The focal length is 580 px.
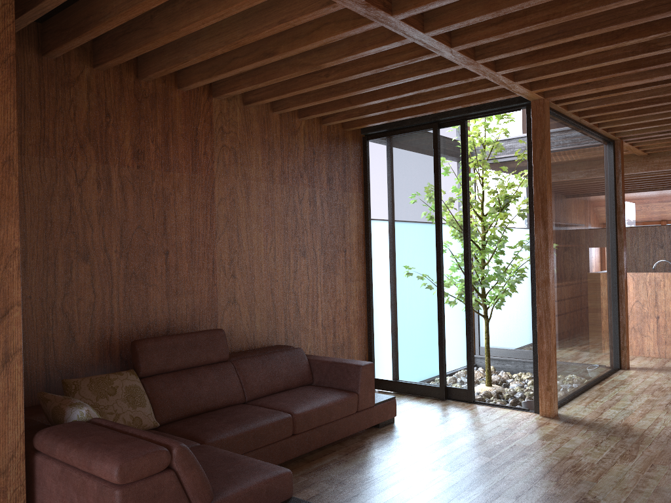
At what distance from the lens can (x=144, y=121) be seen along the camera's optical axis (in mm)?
3523

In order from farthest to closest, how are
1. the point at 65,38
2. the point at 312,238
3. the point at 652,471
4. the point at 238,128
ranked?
the point at 312,238, the point at 238,128, the point at 652,471, the point at 65,38

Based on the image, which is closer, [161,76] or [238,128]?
[161,76]

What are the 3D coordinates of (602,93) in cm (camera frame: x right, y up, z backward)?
(183, 115, -414)

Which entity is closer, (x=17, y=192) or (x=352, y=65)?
(x=17, y=192)

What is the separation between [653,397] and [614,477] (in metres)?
1.95

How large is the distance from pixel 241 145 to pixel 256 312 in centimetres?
120

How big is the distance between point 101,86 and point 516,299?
190 inches

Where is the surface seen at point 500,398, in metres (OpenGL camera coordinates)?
(1.42, -1.32, -5.33)

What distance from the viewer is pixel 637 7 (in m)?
2.79

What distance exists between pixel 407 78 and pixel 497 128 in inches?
83.5

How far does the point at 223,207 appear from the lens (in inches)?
157

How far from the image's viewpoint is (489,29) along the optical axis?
2.97 metres

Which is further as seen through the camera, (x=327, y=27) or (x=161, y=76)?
(x=161, y=76)

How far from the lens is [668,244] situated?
8506mm

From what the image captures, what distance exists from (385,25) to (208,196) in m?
1.72

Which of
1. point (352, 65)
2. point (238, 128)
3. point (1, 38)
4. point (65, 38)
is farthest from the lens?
point (238, 128)

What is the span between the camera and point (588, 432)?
12.5ft

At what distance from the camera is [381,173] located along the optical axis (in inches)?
202

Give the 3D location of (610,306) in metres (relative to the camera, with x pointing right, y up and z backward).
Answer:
(2.59, -0.51, -5.67)

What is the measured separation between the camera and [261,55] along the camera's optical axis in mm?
3224

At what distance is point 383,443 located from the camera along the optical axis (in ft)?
12.1

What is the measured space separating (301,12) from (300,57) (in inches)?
30.4
